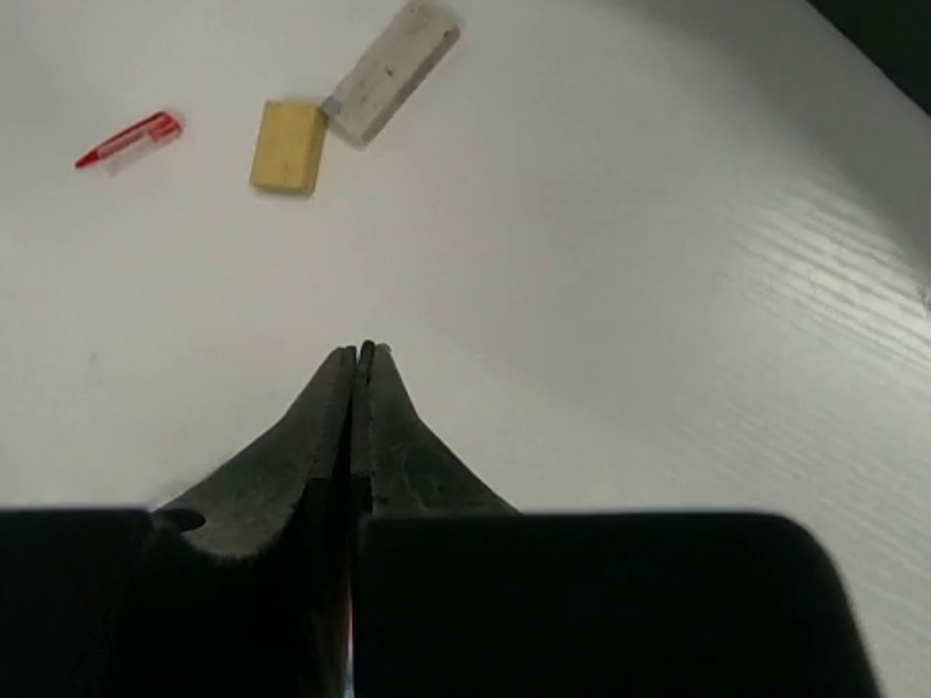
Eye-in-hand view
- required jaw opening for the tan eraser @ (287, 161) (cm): 2.3
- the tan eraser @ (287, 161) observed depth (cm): 29.2
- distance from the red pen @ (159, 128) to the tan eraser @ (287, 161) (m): 0.064
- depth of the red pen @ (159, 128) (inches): 12.7
